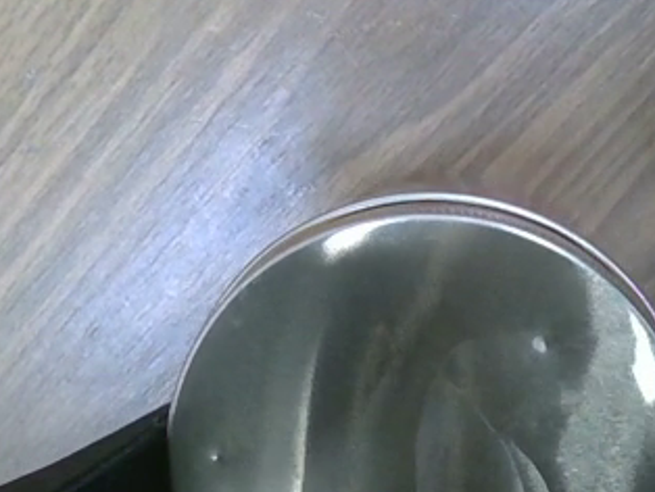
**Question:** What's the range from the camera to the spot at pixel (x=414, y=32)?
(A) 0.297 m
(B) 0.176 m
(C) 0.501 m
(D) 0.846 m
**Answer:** B

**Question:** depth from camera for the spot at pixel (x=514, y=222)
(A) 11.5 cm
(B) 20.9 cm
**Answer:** A

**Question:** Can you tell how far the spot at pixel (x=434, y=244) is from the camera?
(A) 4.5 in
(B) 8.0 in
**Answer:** A

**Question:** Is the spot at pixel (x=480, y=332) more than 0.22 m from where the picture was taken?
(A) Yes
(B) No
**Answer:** B

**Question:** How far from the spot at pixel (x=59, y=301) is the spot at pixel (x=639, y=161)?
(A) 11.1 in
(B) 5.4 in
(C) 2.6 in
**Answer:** B

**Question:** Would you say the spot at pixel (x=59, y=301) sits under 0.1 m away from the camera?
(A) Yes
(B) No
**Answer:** B

